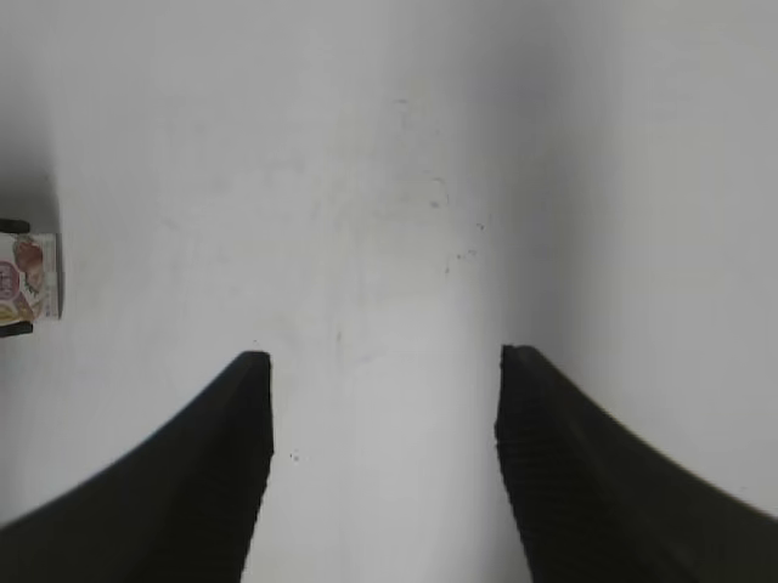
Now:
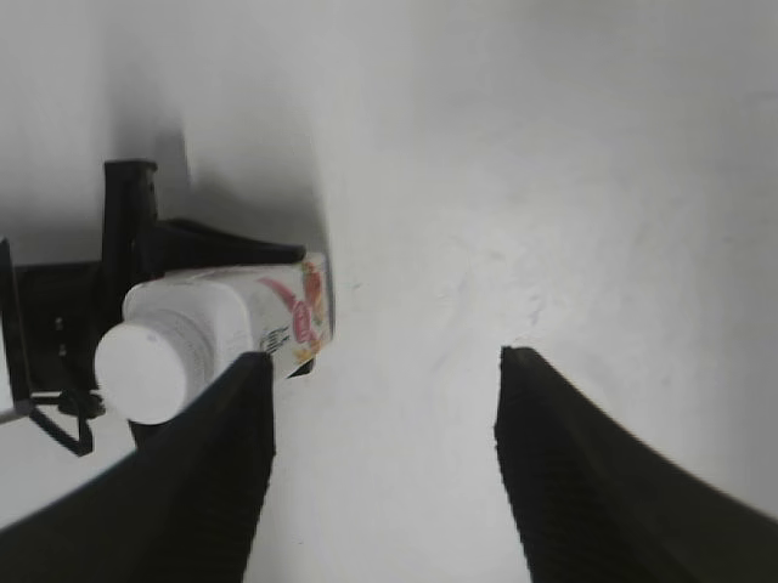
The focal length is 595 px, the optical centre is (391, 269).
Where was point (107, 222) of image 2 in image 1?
out of view
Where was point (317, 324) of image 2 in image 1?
[32, 291]
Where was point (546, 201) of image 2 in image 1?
[240, 186]
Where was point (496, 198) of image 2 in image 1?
[201, 184]
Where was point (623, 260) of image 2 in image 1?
[301, 235]
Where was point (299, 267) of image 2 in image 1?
[15, 237]
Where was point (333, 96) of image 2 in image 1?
[66, 97]
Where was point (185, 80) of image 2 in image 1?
out of view
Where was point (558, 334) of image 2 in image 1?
[256, 301]
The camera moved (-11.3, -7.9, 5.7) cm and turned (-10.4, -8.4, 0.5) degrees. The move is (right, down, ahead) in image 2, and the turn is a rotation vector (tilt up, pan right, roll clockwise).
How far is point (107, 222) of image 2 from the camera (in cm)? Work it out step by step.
Same point in image 1: out of view, so can't triangulate
Depth ~ 28.5 cm
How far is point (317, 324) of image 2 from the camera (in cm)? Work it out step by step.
Same point in image 1: (32, 291)
Lens distortion: small
With the camera's turn undone = (32, 291) rotated by (10.4, 8.4, -0.5) degrees = (139, 187)
Shift in x = 139 - 317 = -178 px
Pixels from centre = 139 - 391 = -252 px
Depth = (focal length * move right - pixels from centre * move ahead) / shift = (595 * (-11.3) - (-252) * 5.7) / (-178) = (-6723.5 - (-1436.4)) / (-178) = -5287.1 / (-178) = 29.7 cm
